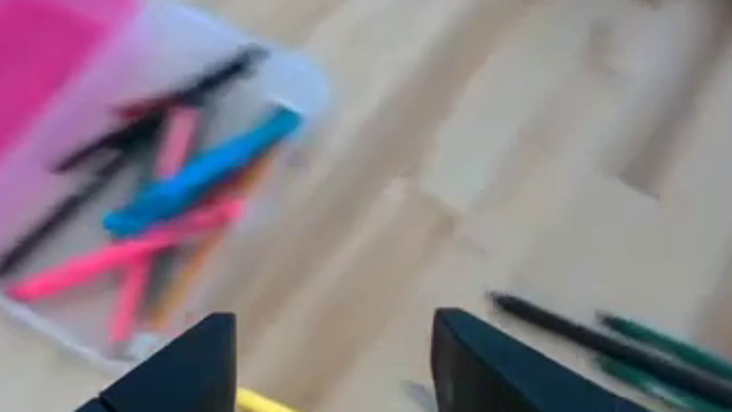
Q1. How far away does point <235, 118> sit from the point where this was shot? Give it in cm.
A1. Approx. 43.1 cm.

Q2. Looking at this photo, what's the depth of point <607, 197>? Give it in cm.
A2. Approx. 44.4 cm.

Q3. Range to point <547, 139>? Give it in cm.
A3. Approx. 46.2 cm.

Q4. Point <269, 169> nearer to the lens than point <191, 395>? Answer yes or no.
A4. No.

